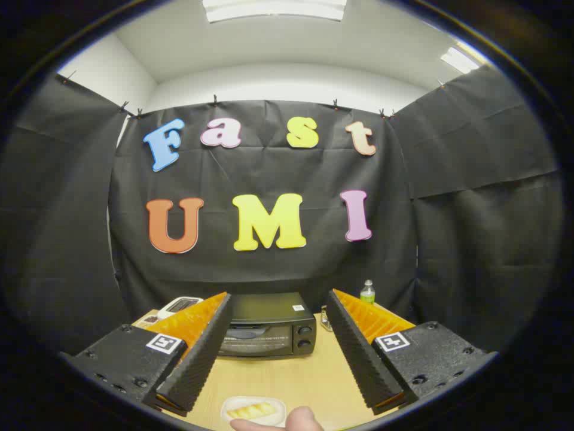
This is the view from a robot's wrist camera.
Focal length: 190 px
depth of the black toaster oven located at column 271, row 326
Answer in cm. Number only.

46.0

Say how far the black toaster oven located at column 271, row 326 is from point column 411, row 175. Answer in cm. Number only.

124.0

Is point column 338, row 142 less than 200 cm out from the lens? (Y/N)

Y.

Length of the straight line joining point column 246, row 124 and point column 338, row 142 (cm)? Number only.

58.3

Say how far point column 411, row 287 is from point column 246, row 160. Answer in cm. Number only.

135.3

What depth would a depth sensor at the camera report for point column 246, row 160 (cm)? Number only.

99.7

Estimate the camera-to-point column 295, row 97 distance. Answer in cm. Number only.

117.6

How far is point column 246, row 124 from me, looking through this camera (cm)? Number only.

103.3

